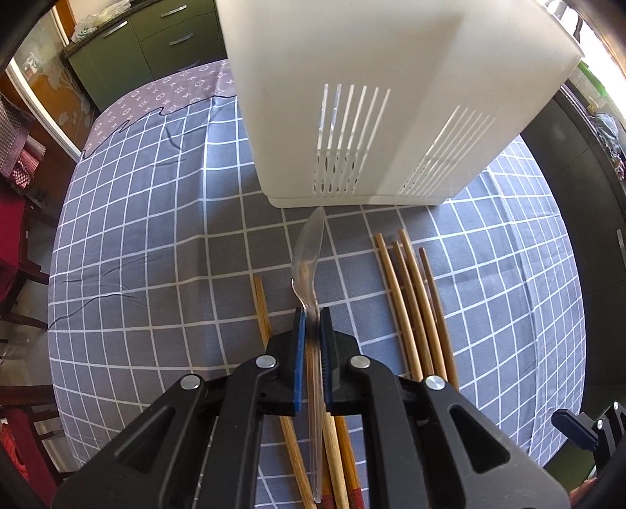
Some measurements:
Q: Checking: how far is point (476,154) from my camera right now? Reply in plain English.
A: The camera is separated from point (476,154) by 0.096 m.
Q: ok so point (297,421) and point (182,143), which one is further away from the camera in this shot
Reply in plain English.
A: In this photo, of point (297,421) and point (182,143), the more distant one is point (182,143).
Q: How much distance separates the camera from point (355,428)? Reply in plain English.
A: Point (355,428) has a depth from the camera of 0.117 m.
